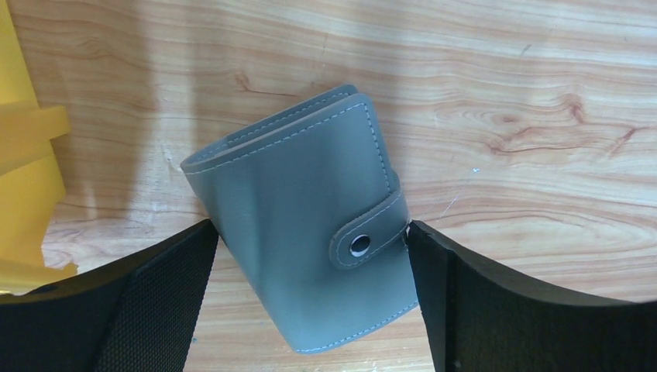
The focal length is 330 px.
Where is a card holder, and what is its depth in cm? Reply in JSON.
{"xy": [302, 201], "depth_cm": 12.6}
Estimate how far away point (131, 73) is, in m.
0.127
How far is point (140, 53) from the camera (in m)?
0.125
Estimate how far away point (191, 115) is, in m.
0.135
